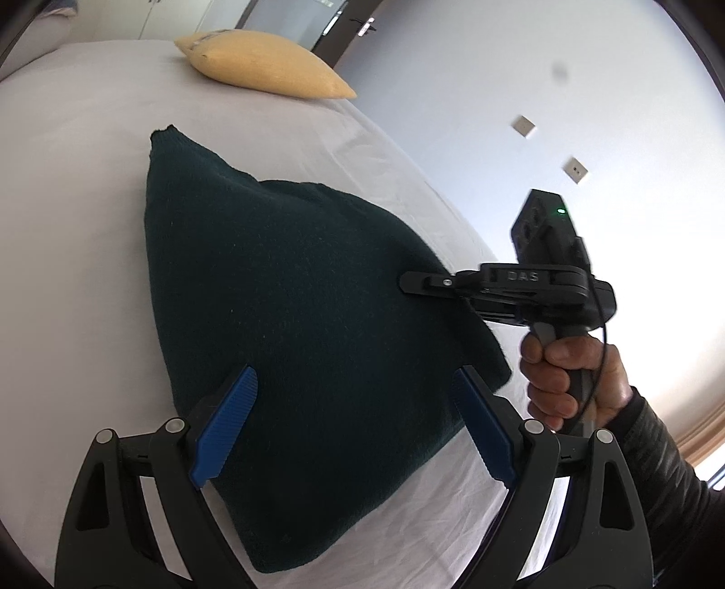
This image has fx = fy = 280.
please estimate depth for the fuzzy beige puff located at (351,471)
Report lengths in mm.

I'd need a view that shows the fuzzy beige puff, and this one doesn't.

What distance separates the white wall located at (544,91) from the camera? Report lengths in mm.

Close to 873 mm.

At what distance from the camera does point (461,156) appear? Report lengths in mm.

1307 mm, roughly.

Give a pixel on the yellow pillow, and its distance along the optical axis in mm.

(263,68), 434 mm

